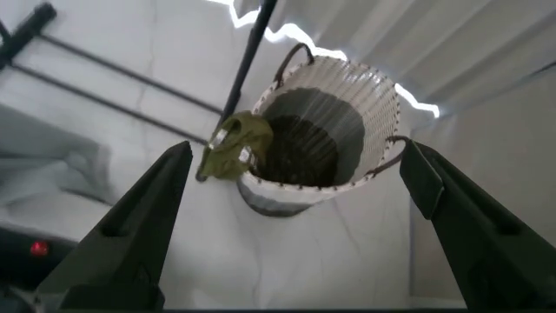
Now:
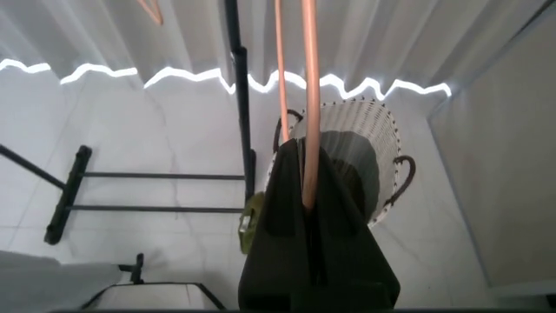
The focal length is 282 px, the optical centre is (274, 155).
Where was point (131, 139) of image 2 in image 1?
[110, 23]
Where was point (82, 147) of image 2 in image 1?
[46, 5]
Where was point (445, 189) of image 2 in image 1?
[403, 199]
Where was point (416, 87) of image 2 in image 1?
[412, 99]
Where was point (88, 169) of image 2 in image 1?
[45, 32]
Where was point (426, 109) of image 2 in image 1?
[412, 122]
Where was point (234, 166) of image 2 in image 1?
[214, 98]
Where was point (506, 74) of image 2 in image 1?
[499, 112]
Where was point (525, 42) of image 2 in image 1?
[527, 88]
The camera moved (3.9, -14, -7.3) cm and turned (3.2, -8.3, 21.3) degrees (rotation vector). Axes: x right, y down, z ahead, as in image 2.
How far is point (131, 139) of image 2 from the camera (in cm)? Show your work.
Same point in image 1: (110, 23)
Lens distortion: small
Corrected for the turn = (110, 23) rotated by (-3.2, 8.3, -21.3) degrees = (133, 105)
Disparity in y = 105 - 139 = -34 px
Pixels from centre = 105 - 155 = -50 px
Depth = (focal length * move down - pixels from centre * move ahead) / disparity = (282 * (-14) - (-50) * (-7.3)) / (-34) = (-3948 - 365) / (-34) = -4313 / (-34) = 126.9 cm
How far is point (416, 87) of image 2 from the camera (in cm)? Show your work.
Same point in image 1: (412, 99)
Lens distortion: small
Corrected for the turn = (412, 99) rotated by (-3.2, 8.3, -21.3) degrees = (433, 54)
Disparity in y = 54 - 87 = -33 px
Pixels from centre = 54 - 155 = -101 px
Depth = (focal length * move down - pixels from centre * move ahead) / disparity = (282 * (-14) - (-101) * (-7.3)) / (-33) = (-3948 - 737.3) / (-33) = -4685.3 / (-33) = 142.0 cm
